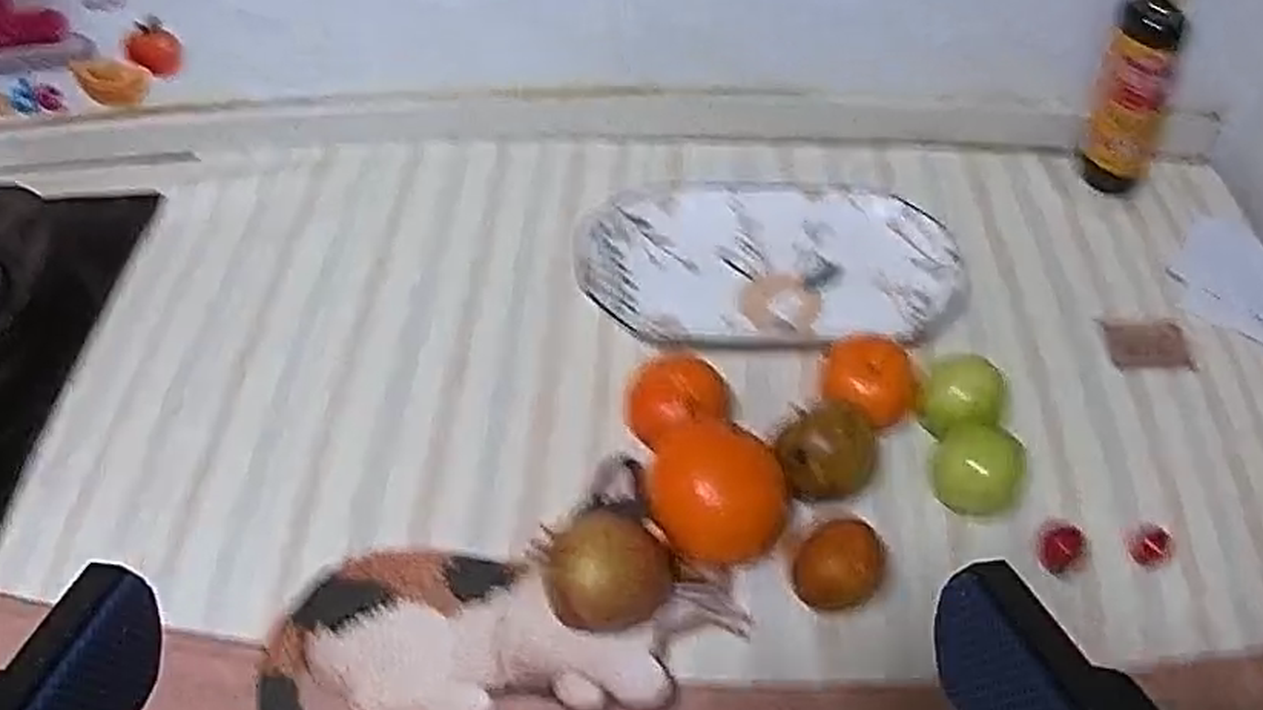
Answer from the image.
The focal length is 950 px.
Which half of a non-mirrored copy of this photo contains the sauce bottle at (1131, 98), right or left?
right
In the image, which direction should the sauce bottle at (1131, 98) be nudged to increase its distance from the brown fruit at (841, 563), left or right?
right
